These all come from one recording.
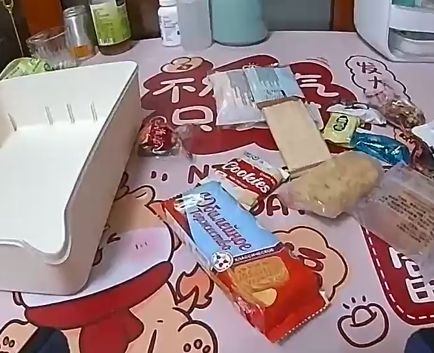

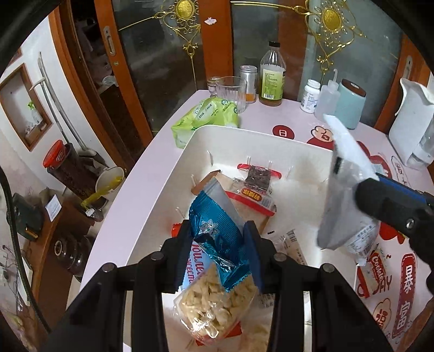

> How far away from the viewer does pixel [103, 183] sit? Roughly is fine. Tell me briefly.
The range from the camera to pixel [103, 183] is 108 centimeters.
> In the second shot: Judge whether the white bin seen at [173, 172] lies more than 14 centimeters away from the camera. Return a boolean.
True
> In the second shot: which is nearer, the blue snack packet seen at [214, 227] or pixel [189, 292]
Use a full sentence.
Checking the blue snack packet seen at [214, 227] against pixel [189, 292], the one with less depth is the blue snack packet seen at [214, 227].
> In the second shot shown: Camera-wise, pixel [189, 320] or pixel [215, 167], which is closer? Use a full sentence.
For pixel [189, 320] versus pixel [215, 167], closer to the camera is pixel [189, 320].
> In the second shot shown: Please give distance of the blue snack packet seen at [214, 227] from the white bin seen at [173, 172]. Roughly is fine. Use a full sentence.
The distance from the blue snack packet seen at [214, 227] to the white bin seen at [173, 172] is 12 centimeters.
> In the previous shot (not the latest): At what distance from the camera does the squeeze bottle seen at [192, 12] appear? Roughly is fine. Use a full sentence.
Measured from the camera, the squeeze bottle seen at [192, 12] is 71 centimeters away.
